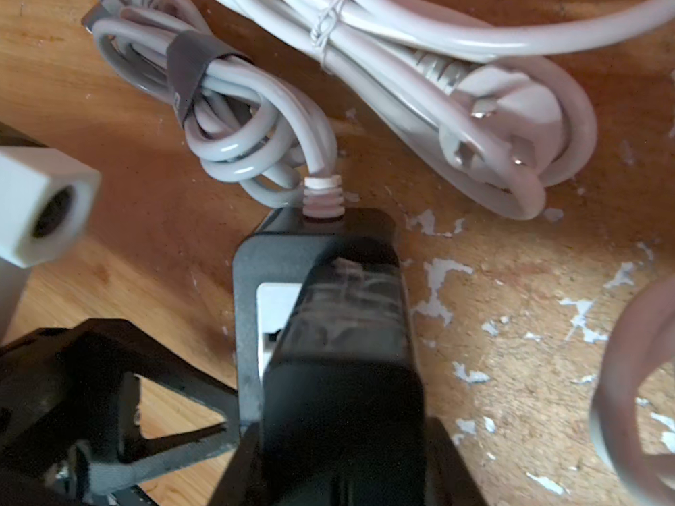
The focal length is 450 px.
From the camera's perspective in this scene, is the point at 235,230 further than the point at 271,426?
Yes

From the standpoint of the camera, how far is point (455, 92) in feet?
0.431

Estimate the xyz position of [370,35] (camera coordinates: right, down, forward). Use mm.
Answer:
(11, -67, 141)

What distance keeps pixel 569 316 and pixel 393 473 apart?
112 mm

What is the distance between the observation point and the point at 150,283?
0.282 m

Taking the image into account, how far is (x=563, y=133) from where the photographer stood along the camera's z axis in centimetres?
13.1

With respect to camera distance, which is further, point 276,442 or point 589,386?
point 589,386

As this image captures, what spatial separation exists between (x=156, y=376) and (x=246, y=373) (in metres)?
0.074

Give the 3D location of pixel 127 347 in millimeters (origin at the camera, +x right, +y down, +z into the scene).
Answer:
(-87, 35, 197)

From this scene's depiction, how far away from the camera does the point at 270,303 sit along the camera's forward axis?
0.454ft

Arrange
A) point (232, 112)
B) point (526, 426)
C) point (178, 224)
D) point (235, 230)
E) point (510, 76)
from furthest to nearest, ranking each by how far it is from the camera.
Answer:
point (178, 224), point (235, 230), point (526, 426), point (232, 112), point (510, 76)

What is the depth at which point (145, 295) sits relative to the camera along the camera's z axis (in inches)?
11.29

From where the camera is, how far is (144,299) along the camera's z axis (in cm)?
28.7

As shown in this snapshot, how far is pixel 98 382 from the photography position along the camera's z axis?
0.195m

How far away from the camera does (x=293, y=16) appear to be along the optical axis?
0.159 metres

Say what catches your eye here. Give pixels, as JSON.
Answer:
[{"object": "black plug", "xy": [335, 352]}]

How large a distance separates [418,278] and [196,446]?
11.7cm

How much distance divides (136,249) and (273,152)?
177mm
